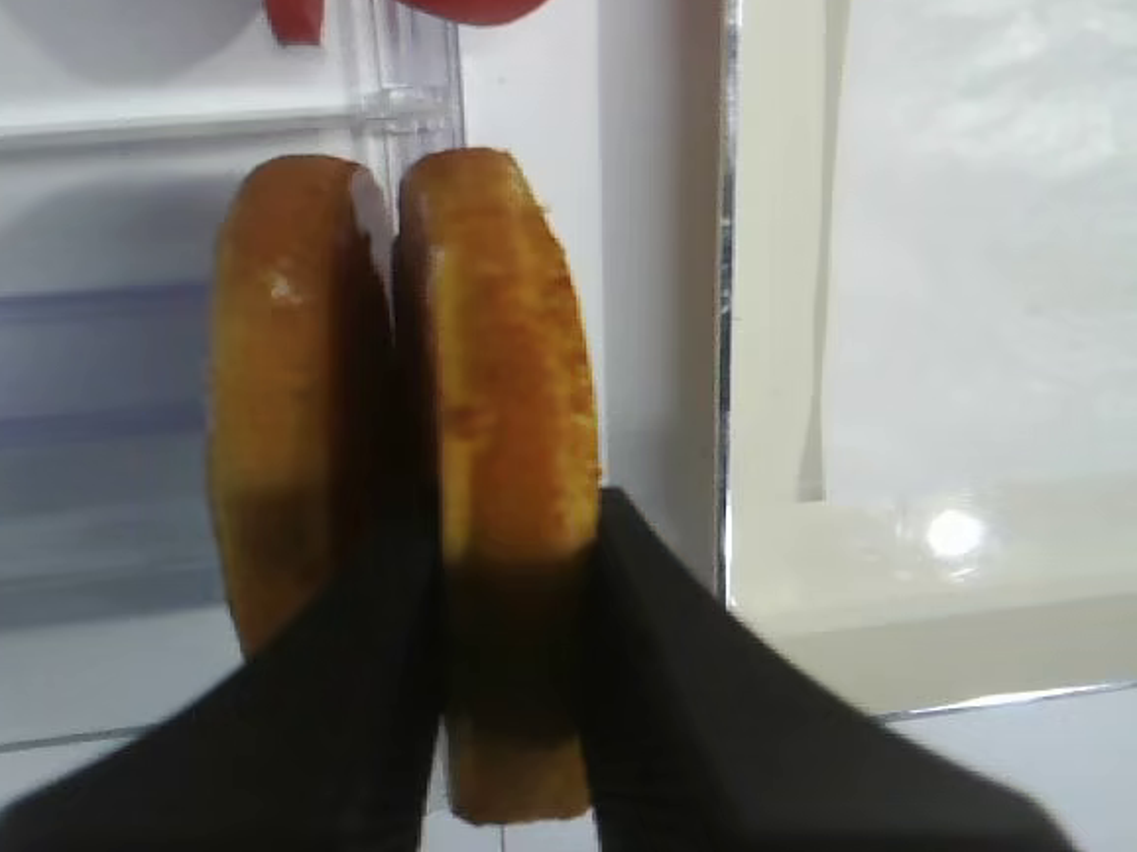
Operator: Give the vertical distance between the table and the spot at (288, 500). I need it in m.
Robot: 0.121
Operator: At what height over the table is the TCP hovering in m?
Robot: 0.112
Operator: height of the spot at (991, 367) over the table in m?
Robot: 0.000
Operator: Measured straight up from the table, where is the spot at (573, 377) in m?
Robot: 0.122
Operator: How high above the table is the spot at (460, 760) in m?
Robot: 0.129
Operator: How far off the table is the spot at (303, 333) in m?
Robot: 0.113
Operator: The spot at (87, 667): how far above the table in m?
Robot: 0.000
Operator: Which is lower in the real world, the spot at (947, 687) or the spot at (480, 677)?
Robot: spot at (947, 687)
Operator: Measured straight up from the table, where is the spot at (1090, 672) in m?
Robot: 0.018
